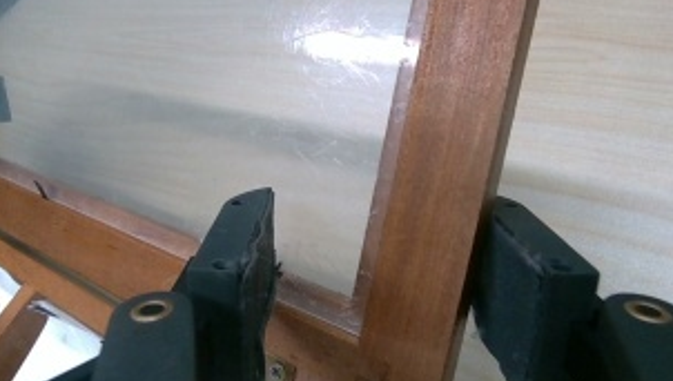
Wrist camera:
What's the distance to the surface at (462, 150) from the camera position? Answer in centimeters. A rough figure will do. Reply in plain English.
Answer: Along the camera's viewing axis, the surface at (462, 150) is 8 centimeters out.
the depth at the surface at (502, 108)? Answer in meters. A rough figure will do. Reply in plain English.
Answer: The surface at (502, 108) sits 0.08 meters from the camera.
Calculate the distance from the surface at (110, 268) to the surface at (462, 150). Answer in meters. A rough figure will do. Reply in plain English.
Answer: The straight-line distance between the surface at (110, 268) and the surface at (462, 150) is 0.11 meters.
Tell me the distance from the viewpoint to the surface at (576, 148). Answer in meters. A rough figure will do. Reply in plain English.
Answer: In camera coordinates, the surface at (576, 148) has a depth of 0.17 meters.
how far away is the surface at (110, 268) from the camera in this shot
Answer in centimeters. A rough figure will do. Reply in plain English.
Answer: Seen from the camera, the surface at (110, 268) lies at a depth of 14 centimeters.
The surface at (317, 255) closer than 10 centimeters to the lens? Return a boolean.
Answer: false
